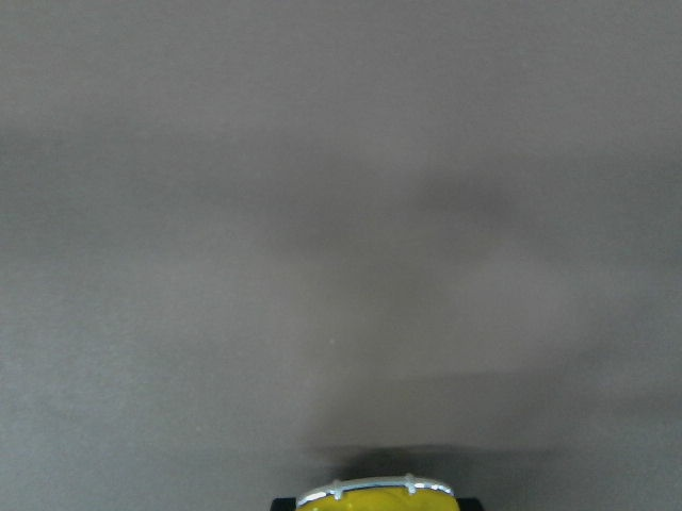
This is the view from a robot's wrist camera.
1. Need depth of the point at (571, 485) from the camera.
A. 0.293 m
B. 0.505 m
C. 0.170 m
C
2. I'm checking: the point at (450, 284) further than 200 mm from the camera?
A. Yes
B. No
B
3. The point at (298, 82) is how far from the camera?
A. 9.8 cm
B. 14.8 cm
A
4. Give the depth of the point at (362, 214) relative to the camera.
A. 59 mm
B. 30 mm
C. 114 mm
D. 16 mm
C
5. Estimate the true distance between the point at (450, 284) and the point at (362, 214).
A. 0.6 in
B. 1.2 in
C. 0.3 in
B
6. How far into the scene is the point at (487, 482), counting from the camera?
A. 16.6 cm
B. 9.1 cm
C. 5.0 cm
A
